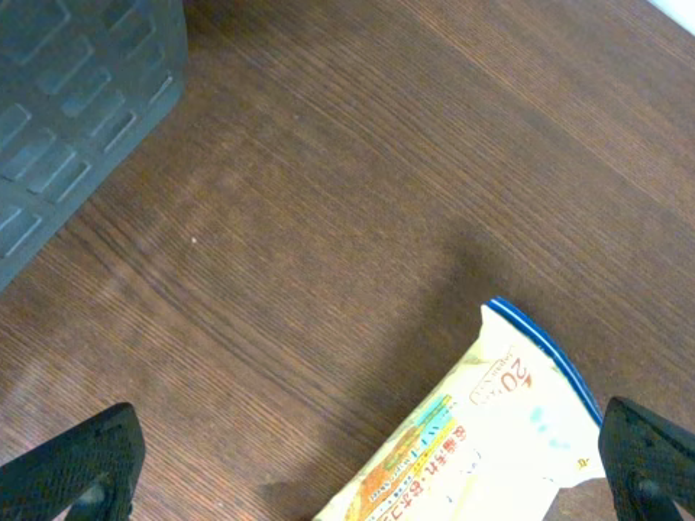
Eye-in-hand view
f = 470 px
How far off is pixel (322, 498) from whoever took this picture? (Unit: m) -> approximately 0.281 m
how far apart pixel (322, 498) and pixel (201, 478)
(Unit: m) -> approximately 0.071 m
I'd like the distance from the camera to pixel (510, 41). (Unit: m) -> approximately 0.350 m
I'm wondering how far pixel (555, 405) is from pixel (510, 41). (Unit: m) -> approximately 0.266 m
How far is pixel (203, 253) located from pixel (259, 112)? (Unit: m) -> approximately 0.104 m
Where along the depth axis is pixel (201, 478), counting from the camera? (Unit: m) -> approximately 0.278 m
Pixel (259, 112) is how far from the camera? (Unit: m) -> approximately 0.322 m
